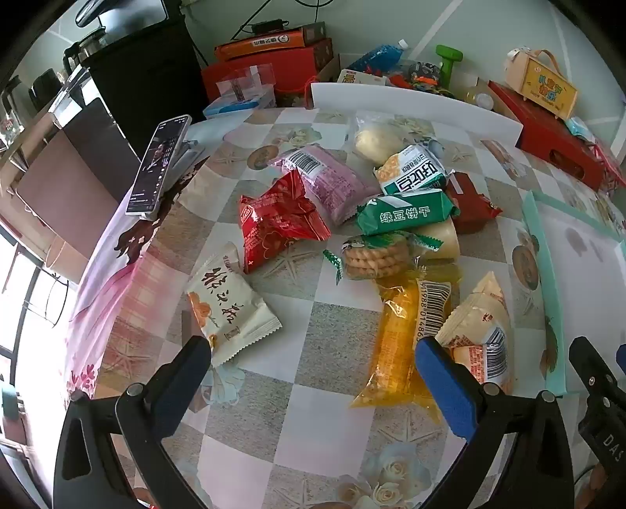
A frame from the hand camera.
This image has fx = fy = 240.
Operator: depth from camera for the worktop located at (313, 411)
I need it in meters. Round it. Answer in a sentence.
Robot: Looking through the camera, the worktop located at (313, 411) is about 0.15 m away.
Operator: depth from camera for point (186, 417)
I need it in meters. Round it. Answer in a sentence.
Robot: Looking through the camera, point (186, 417) is about 0.15 m away.
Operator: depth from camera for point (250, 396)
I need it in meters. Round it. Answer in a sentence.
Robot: Looking through the camera, point (250, 396) is about 0.16 m away.
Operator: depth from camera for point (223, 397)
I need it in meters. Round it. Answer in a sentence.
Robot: Looking through the camera, point (223, 397) is about 0.16 m away.
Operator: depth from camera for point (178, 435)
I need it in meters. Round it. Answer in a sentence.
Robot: Looking through the camera, point (178, 435) is about 0.14 m away.
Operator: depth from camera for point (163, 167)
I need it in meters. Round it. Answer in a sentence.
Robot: Looking through the camera, point (163, 167) is about 0.27 m away.
